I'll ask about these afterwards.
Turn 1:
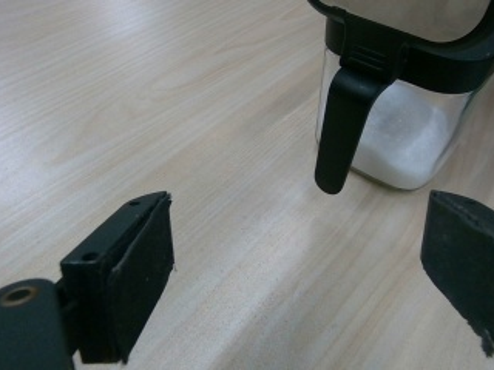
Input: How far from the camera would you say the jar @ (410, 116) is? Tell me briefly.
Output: Maybe 14.8 cm.
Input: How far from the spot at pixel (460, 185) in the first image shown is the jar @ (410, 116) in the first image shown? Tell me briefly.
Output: Around 6.6 cm.
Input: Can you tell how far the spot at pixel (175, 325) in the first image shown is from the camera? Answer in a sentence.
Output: I'd say 14.5 cm.
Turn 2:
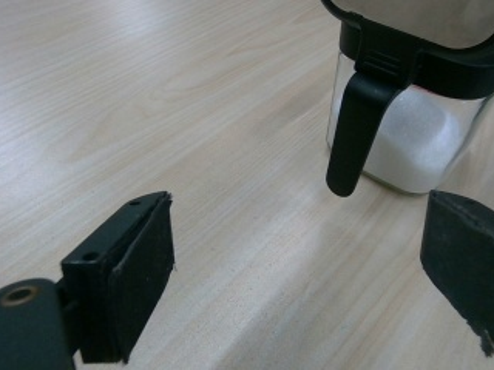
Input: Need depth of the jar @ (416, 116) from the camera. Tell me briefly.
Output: Roughly 15.0 cm from the viewpoint.
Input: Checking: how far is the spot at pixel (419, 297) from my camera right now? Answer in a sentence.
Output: Its depth is about 14.5 cm.
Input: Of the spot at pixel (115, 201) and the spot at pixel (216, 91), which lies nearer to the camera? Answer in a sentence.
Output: That would be the spot at pixel (115, 201).
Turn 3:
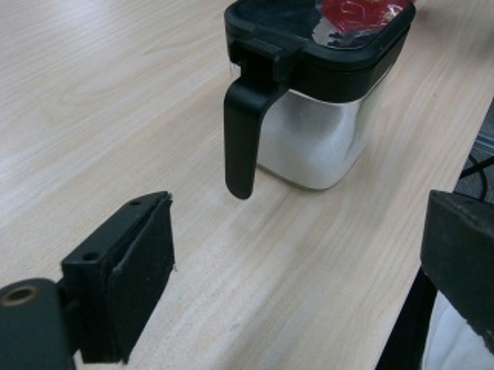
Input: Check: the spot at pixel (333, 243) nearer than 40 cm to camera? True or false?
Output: true
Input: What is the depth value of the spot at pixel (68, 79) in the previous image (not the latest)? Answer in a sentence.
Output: The camera is 27.9 cm from the spot at pixel (68, 79) in the previous image (not the latest).
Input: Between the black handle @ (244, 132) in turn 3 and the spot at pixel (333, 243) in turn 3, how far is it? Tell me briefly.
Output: About 7.7 cm.
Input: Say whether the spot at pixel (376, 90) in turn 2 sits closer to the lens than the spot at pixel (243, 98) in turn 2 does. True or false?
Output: true
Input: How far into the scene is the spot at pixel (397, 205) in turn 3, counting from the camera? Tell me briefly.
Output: About 18.8 cm from the camera.
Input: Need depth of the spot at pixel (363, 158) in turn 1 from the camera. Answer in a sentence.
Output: I'd say 17.7 cm.
